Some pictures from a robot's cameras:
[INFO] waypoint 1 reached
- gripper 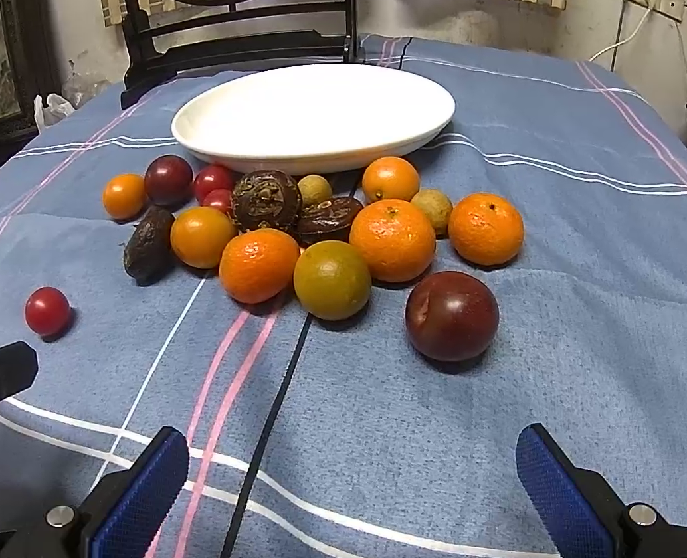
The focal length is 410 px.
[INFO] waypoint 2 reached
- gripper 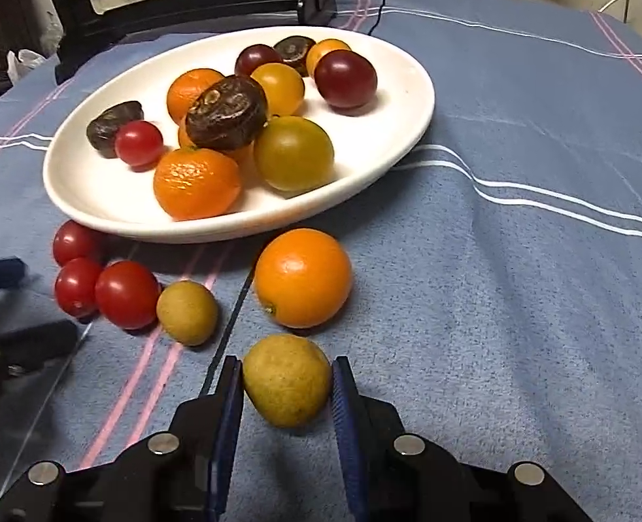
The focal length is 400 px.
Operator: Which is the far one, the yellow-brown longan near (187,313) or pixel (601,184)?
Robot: pixel (601,184)
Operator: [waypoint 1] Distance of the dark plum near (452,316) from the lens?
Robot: 16.2 centimeters
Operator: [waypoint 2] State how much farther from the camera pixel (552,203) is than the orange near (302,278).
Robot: 5.2 centimeters
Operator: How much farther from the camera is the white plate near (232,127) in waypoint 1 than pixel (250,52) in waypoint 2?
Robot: 11.5 centimeters
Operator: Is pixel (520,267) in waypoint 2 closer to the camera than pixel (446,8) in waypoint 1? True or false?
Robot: true
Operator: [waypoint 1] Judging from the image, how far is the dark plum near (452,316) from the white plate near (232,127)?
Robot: 31.3 centimeters
